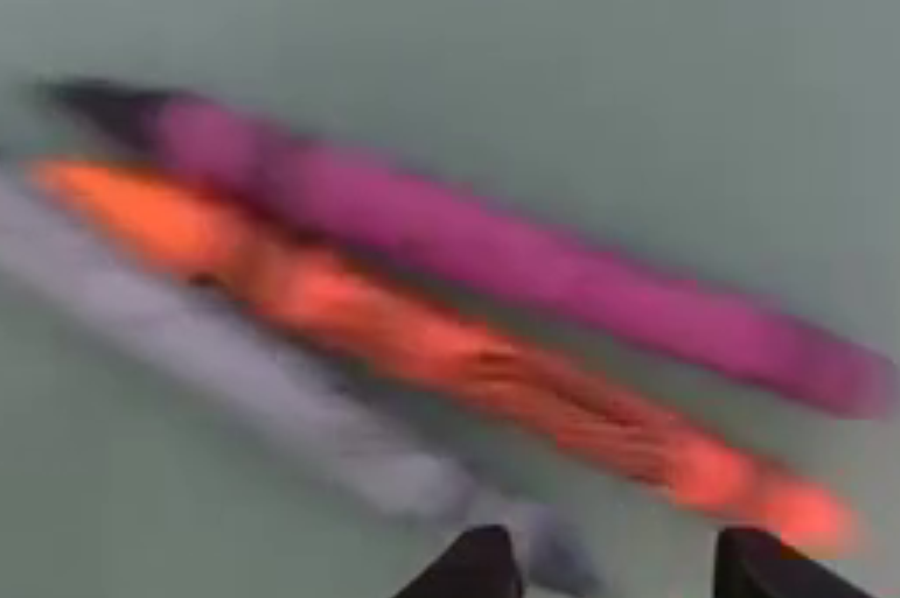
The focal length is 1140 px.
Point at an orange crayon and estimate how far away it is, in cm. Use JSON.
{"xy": [194, 236], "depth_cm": 13.0}
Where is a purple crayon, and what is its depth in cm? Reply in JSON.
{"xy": [316, 183], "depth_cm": 13.1}
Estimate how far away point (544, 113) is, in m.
0.136
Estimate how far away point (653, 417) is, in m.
0.149
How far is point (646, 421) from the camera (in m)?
0.149
